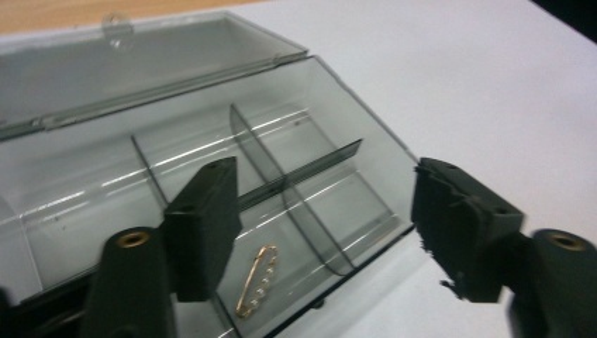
line length pixel (x=555, y=195) to the compartment box at (x=338, y=175): 18 cm.
viewer distance to pixel (x=332, y=213): 19 cm.
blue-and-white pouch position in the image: Not in this picture.
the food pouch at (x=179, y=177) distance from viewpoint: No food pouch in view.
range the pin at (x=256, y=279) to pixel (x=349, y=89): 17 cm.
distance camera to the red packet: Red packet not found.
